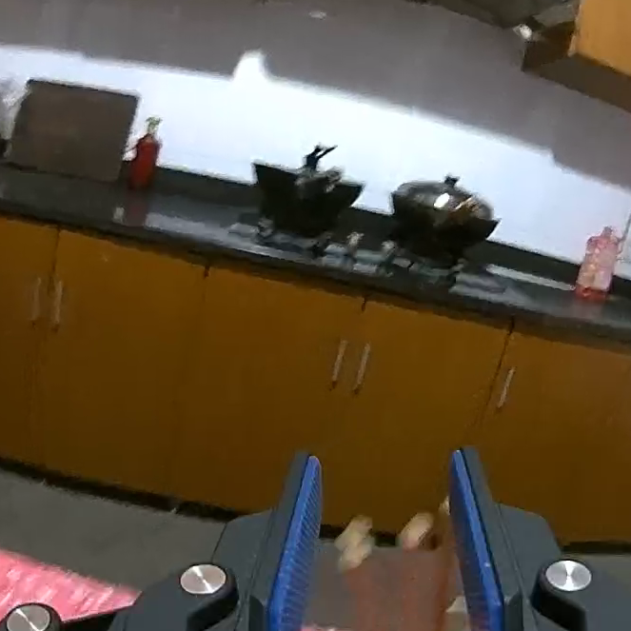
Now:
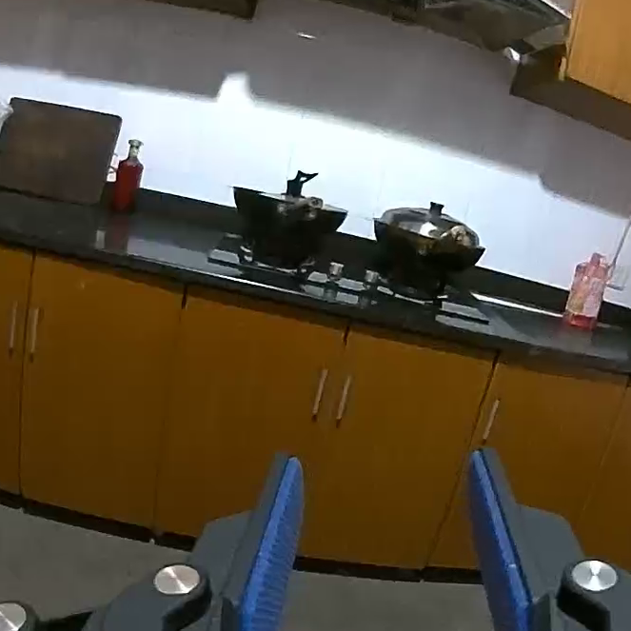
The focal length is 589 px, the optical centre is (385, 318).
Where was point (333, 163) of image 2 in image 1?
[349, 137]
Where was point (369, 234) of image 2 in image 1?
[385, 208]
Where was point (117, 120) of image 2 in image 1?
[135, 99]
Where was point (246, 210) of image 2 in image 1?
[264, 185]
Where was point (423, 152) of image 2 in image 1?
[436, 127]
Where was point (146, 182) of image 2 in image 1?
[163, 159]
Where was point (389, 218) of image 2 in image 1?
[405, 191]
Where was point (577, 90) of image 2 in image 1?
[586, 67]
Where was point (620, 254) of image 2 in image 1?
[630, 228]
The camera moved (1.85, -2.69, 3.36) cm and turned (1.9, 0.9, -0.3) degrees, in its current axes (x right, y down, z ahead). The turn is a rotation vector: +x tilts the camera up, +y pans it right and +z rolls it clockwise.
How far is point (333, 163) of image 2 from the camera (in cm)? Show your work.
Same point in image 1: (349, 137)
Lens distortion: too large to triangulate
Estimated depth ≈ 179.2 cm
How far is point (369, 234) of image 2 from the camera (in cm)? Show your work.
Same point in image 1: (385, 208)
Lens distortion: small
Corrected for the turn = (385, 208) rotated by (-1.9, -0.9, 0.3) degrees = (376, 228)
Shift in x = 376 - 369 = 7 px, too small to triangulate
Estimated depth ≈ 184.6 cm
